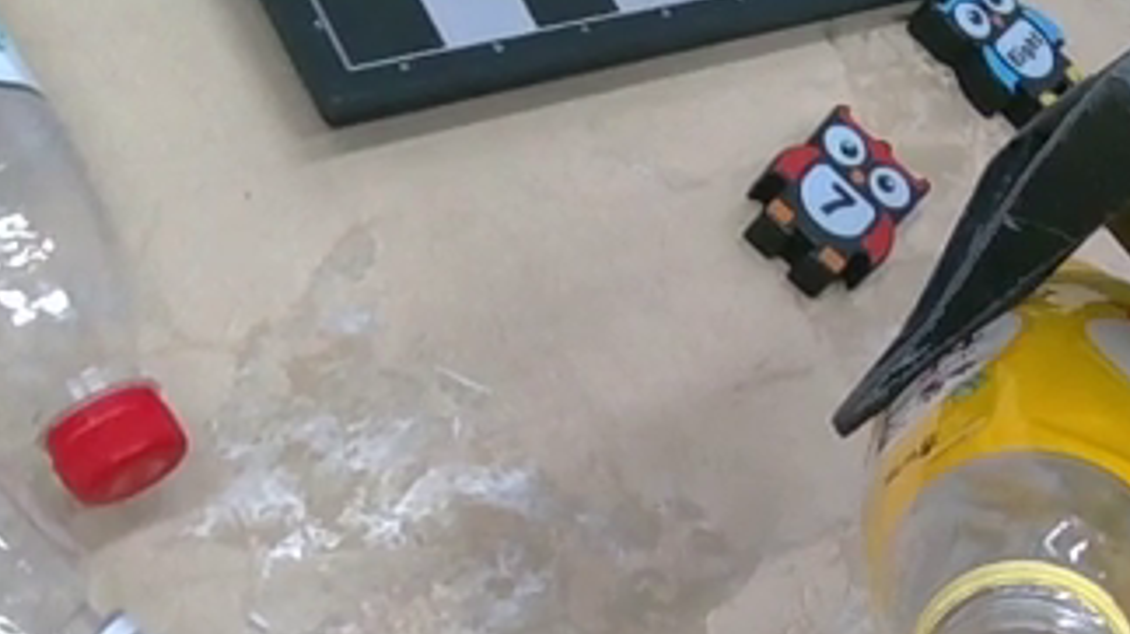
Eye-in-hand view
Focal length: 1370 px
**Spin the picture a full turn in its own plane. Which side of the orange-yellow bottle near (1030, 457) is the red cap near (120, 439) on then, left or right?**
left

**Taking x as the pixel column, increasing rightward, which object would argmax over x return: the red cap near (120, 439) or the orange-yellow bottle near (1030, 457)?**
the orange-yellow bottle

